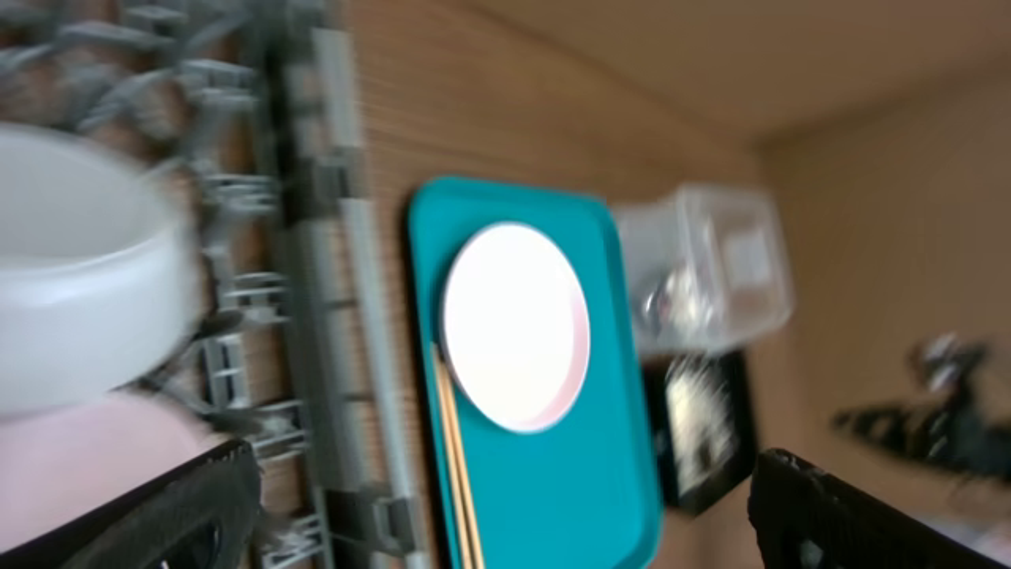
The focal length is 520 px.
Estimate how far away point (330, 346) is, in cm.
29.4
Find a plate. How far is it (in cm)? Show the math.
Location: (514, 302)
Edges: (516, 223), (516, 430)
Span in pixels = 430 − 223 = 207 px
True span ≈ 19.2 cm
Depth = focal length × true span ÷ span in pixels = 520 × 19.2 ÷ 207 = 48.2 cm
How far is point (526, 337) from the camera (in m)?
0.487
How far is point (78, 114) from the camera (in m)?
0.268
